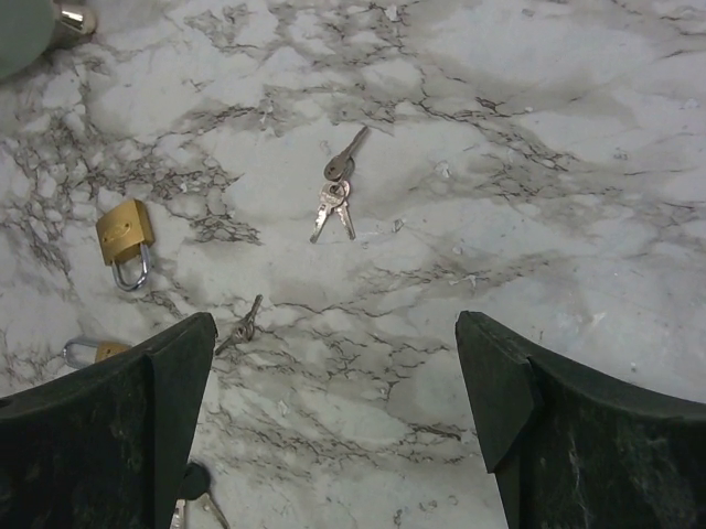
Which direction, right or left in the image, do you nudge the brass padlock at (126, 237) to move it nearer the silver key at (342, 165)?
right
If this photo were placed immediately to the right of another photo, would the brass padlock be closer to the join than to this photo's outer edge?
yes
